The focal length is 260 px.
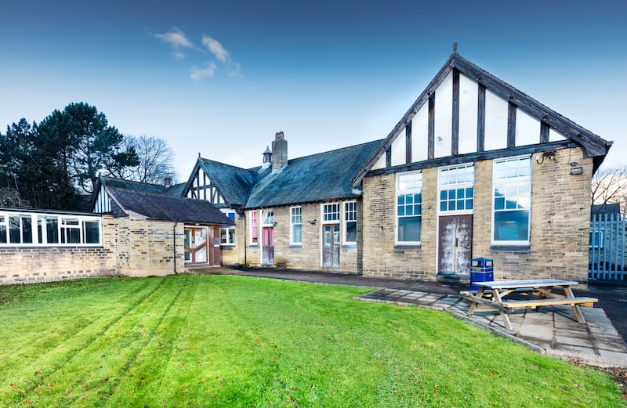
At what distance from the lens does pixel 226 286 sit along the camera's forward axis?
10.3 m

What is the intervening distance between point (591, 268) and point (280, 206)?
15.2 metres

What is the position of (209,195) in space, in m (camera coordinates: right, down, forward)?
(-7.89, -0.65, 20.05)

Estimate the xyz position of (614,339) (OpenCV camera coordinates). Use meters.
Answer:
(5.04, 2.27, 4.41)

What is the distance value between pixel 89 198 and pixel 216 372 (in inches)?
1423

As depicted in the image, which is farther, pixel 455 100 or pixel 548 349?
pixel 455 100

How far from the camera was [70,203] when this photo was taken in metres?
27.4

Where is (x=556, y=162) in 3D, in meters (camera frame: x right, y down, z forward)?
(7.77, -1.33, 8.43)

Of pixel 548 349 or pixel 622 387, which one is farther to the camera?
pixel 548 349

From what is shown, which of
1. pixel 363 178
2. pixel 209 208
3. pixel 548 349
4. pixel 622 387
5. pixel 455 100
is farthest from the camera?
pixel 209 208

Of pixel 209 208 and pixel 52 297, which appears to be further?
pixel 209 208

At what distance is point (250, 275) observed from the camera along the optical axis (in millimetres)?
13414

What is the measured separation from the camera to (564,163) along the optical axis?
27.3 feet

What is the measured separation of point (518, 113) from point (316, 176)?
11.0 metres

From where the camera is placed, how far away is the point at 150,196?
1600 centimetres

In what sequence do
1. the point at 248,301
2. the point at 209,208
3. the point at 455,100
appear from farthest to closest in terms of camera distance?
the point at 209,208
the point at 455,100
the point at 248,301

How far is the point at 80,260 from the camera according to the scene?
12.8 meters

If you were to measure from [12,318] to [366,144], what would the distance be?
16661 mm

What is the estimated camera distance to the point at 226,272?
1498 cm

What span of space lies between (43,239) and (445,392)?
1638 cm

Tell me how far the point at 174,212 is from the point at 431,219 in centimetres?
1380

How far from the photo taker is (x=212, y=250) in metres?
18.1

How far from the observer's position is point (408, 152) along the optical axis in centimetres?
1126
